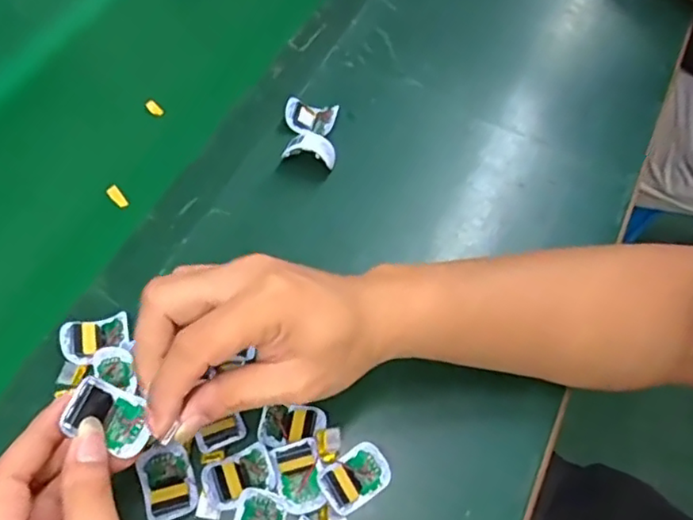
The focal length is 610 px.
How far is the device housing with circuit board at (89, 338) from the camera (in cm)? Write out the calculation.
Endpoints: (59, 347), (129, 333)
Real size ≈ 4.8 cm
Size in the image = √((129 - 59)² + (347 - 333)²) = 71 px
Depth = focal length · real size / size in the image = 610 · 4.8 / 71 = 41.2 cm
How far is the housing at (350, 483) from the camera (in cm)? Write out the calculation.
Endpoints: (325, 498), (385, 458)
Real size ≈ 4.4 cm
Size in the image = √((385 - 325)² + (498 - 458)²) = 72 px
Depth = focal length · real size / size in the image = 610 · 4.4 / 72 = 37.3 cm
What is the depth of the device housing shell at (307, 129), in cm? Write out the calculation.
Endpoints: (335, 105), (330, 171)
Real size ≈ 5.5 cm
Size in the image = √((335 - 330)² + (171 - 105)²) = 66 px
Depth = focal length · real size / size in the image = 610 · 5.5 / 66 = 50.8 cm
